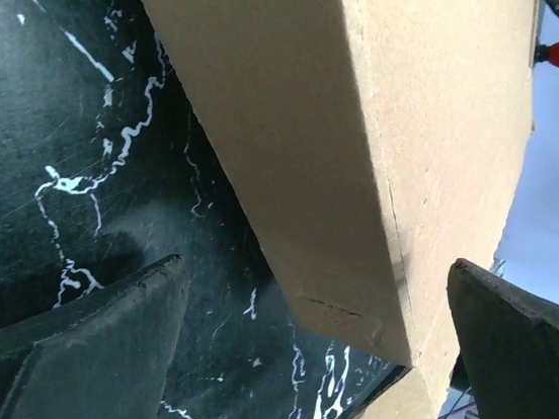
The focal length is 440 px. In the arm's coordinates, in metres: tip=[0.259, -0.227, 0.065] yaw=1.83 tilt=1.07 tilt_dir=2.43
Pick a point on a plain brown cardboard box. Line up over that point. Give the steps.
Plain brown cardboard box: pixel (353, 68)
Going straight down, the gripper lands at: (316, 266)
Gap right in the picture ≈ -0.025 m (measured in the arm's xy plane; from this camera angle, the point appears right of the landing spot)
Gap up in the picture ≈ 0.066 m
Picture right, in the arm's axes = (cos(yaw), sin(yaw)) = (cos(1.83), sin(1.83)) = (-0.256, 0.967)
Picture up, in the arm's axes = (-sin(yaw), cos(yaw)) = (-0.967, -0.256)
Move = gap right × picture right + gap up × picture up = -0.025 × (-0.256, 0.967) + 0.066 × (-0.967, -0.256) = (-0.057, -0.041) m
Goal = tip + move = (0.259, -0.227) + (-0.057, -0.041) = (0.202, -0.268) m
Distance to move = √((-0.057)² + (-0.041)²) = 0.070 m
Lined up before moving (within 0.02 m)? 0.070 ≥ 0.02, so no
